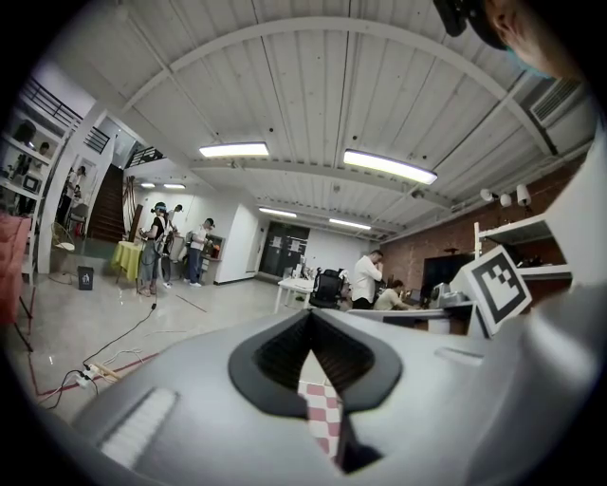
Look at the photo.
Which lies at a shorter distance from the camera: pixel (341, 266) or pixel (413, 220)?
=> Pixel (413, 220)
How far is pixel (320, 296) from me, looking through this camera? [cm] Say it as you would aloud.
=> Three hundred thirteen centimetres
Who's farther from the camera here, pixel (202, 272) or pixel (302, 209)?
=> Pixel (302, 209)
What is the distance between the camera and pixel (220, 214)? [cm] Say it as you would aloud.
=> Three hundred eighty-four centimetres
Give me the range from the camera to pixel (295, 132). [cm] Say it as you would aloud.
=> One hundred seventy-three centimetres
